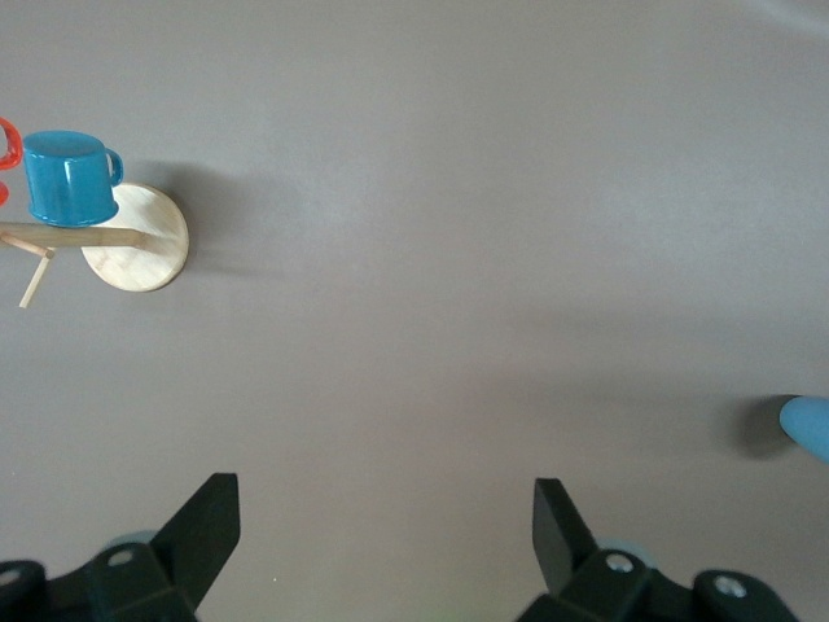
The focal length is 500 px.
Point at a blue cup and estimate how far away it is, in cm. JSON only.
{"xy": [73, 174], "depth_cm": 45.4}
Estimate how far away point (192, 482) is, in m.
0.658
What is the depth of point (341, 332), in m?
0.625
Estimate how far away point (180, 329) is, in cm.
62.9
